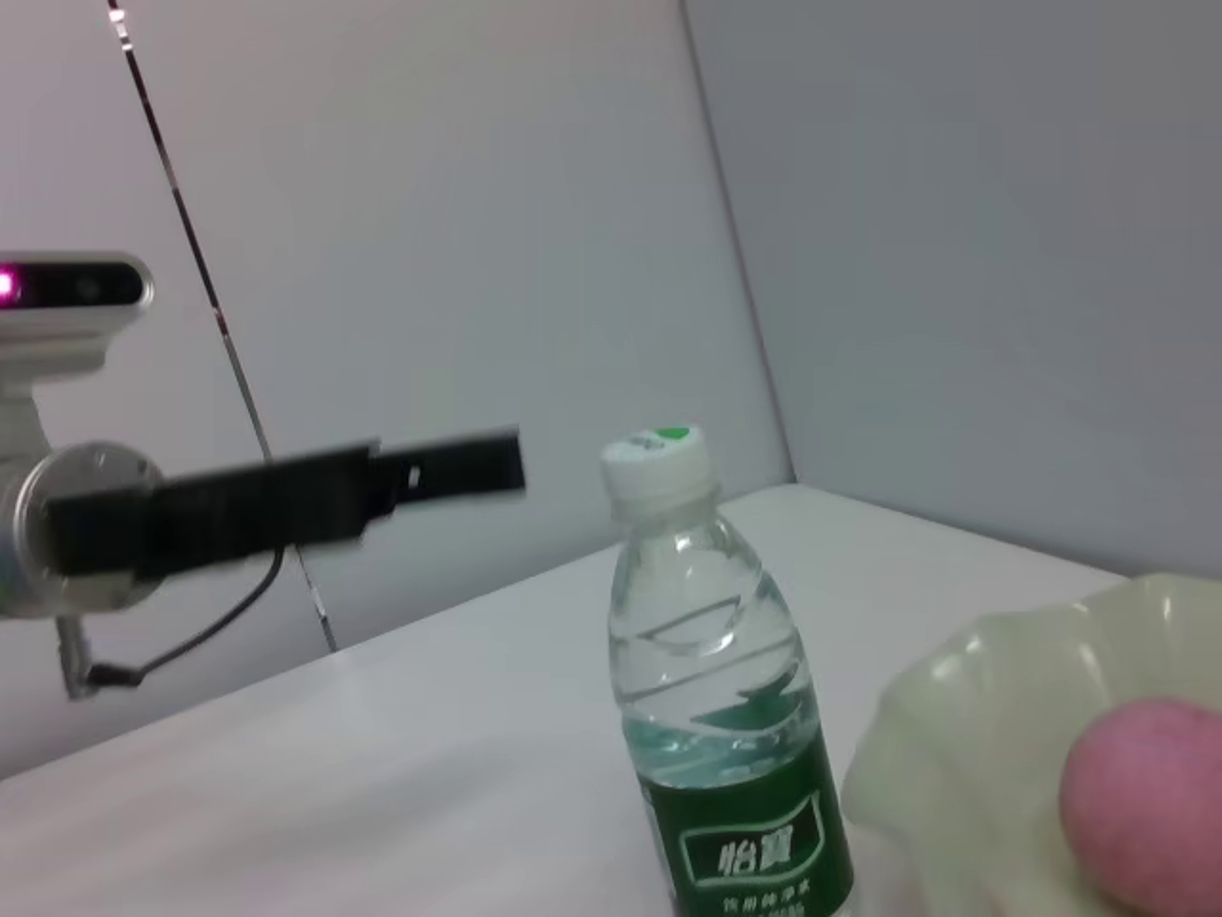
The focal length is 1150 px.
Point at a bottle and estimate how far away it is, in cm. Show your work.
Position in the image: (711, 677)
Opposite edges: (619, 702), (805, 660)
Span in the image = sqrt((805 - 619)**2 + (702 - 660)**2) = 191 px
Actual span ~ 5.6 cm
Distance = focal length * actual span / span in the image = 1150 * 5.6 / 191 = 33.7 cm
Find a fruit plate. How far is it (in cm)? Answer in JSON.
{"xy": [974, 730], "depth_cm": 41.1}
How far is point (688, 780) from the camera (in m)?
0.330
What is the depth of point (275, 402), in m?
0.728
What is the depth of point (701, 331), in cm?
81.8
